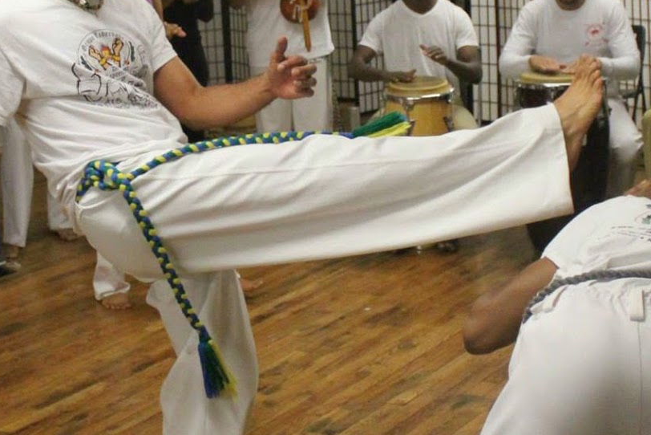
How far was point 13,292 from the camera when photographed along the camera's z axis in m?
5.58

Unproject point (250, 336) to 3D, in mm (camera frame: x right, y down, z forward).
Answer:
(-173, 277, 3105)

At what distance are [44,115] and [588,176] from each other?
2.93 metres

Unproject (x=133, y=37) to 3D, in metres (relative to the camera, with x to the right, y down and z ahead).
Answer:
(-0.44, -0.41, 3.06)

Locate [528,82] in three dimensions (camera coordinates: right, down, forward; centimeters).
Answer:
(82, -55, 528)

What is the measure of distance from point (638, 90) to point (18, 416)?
3.31 meters

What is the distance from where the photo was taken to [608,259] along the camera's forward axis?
229cm

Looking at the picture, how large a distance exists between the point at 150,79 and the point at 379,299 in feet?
7.40

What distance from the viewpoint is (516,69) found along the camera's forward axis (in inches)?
224

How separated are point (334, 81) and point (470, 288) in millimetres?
4319

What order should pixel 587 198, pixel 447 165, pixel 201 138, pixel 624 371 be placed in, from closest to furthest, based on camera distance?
1. pixel 624 371
2. pixel 447 165
3. pixel 587 198
4. pixel 201 138

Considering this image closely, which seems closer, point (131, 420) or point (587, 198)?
point (131, 420)

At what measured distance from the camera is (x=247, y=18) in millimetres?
6431

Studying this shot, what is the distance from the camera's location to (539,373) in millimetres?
2145

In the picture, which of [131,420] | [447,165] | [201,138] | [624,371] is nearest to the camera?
[624,371]

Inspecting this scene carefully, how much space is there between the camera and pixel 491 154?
259cm

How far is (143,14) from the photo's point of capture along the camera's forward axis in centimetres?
313

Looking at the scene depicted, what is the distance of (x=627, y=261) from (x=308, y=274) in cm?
340

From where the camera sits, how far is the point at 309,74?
2.99 metres

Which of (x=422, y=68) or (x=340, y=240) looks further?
(x=422, y=68)

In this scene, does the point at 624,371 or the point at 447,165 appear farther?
the point at 447,165

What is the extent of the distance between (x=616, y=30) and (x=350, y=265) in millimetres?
1543

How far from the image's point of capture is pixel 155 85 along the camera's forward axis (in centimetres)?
320
